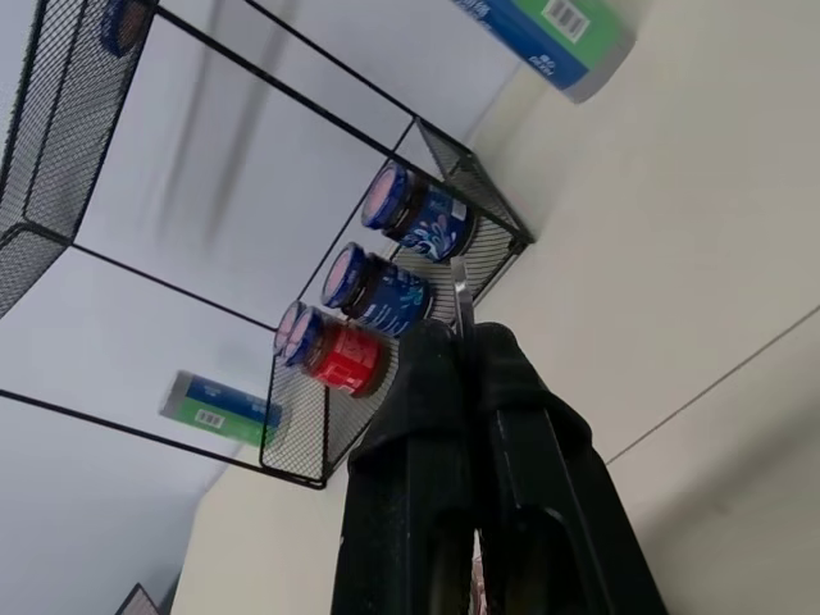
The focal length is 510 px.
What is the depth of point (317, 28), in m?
0.459
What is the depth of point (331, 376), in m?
0.432
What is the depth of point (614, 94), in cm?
33.2
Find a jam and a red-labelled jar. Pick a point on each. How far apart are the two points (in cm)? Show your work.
Jam: at (386, 297), depth ~ 40.5 cm
Red-labelled jar: at (346, 358), depth ~ 43.0 cm
Gap across the image ~ 6.1 cm
Depth gap = 43.0 - 40.5 = 2.5 cm
Distance = sqrt(gap across the image**2 + depth gap**2) = sqrt(6.1**2 + 2.5**2) = 6.6 cm
